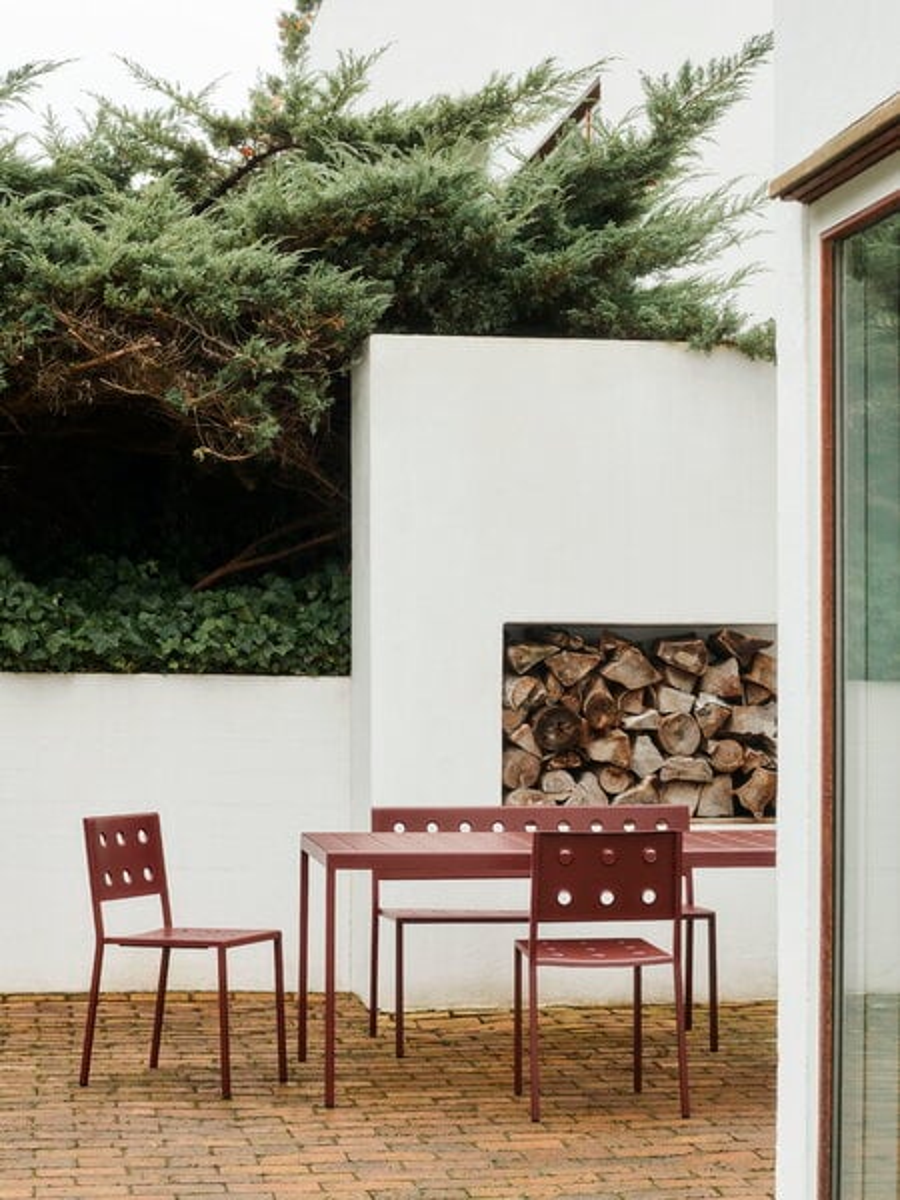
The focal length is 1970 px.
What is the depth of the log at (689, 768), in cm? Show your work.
Edge pixels: (659, 771), (712, 771)
Physical size ≈ 25.7 cm
Size in pixels = 712 - 659 = 53 px
Depth = focal length · physical size / size in pixels = 1970 · 25.7 / 53 = 955.3 cm
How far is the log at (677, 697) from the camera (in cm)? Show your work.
Edge pixels: (656, 700), (695, 700)
Physical size ≈ 18.9 cm
Size in pixels = 695 - 656 = 39 px
Depth = focal length · physical size / size in pixels = 1970 · 18.9 / 39 = 954.7 cm
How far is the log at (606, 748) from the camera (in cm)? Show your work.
Edge pixels: (586, 748), (632, 749)
Physical size ≈ 21.6 cm
Size in pixels = √((632 - 586)² + (749 - 748)²) = 46 px
Depth = focal length · physical size / size in pixels = 1970 · 21.6 / 46 = 925.0 cm
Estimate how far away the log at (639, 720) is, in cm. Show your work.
Edge pixels: (623, 724), (661, 718)
Physical size ≈ 18.5 cm
Size in pixels = √((661 - 623)² + (724 - 718)²) = 38 px
Depth = focal length · physical size / size in pixels = 1970 · 18.5 / 38 = 959.1 cm
